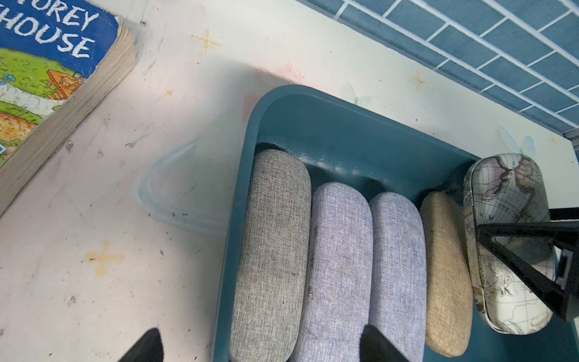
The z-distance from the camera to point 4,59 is 15.0 cm.
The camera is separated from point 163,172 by 20.7 cm.
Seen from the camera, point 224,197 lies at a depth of 22.5 cm.
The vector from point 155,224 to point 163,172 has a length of 4.1 cm.
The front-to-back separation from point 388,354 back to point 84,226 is 9.1 cm.
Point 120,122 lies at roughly 20.1 cm from the camera.
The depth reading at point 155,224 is 19.3 cm.
